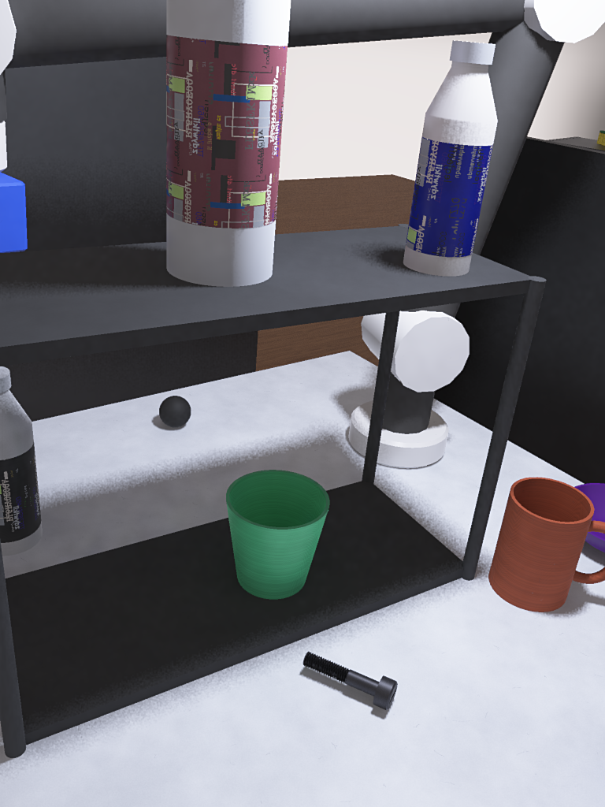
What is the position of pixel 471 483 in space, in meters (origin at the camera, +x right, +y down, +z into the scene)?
(0.199, 0.094, 0.873)

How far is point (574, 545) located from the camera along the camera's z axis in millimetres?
655

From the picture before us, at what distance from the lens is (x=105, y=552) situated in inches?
27.23

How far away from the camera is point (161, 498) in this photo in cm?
79.4

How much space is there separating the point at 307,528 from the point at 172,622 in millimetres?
138

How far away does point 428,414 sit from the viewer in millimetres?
900

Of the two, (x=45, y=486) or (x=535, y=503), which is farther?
(x=45, y=486)

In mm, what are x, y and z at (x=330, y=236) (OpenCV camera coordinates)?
(25, -147, 652)

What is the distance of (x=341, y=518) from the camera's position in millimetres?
770

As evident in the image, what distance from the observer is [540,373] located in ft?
3.71

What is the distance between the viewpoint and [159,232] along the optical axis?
4.010 ft

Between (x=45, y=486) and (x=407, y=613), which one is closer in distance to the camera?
(x=407, y=613)

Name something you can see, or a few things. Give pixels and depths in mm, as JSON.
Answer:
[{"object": "bolt", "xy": [355, 679], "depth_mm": 575}, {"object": "ball", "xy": [175, 411], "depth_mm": 908}]

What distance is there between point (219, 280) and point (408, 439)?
0.44 meters

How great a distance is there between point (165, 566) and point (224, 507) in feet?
0.40

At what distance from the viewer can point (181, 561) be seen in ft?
2.26

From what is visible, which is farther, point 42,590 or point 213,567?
point 213,567

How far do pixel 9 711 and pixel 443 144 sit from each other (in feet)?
1.60
